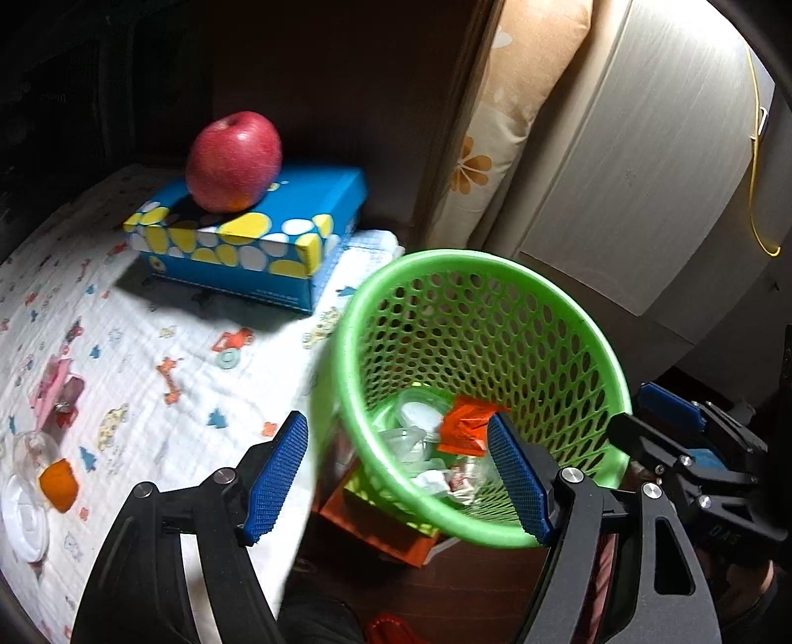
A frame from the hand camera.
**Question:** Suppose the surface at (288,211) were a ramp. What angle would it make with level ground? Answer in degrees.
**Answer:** 2

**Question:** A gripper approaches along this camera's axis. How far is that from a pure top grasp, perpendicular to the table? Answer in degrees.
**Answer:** 40

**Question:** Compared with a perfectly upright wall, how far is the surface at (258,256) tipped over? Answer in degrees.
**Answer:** 7

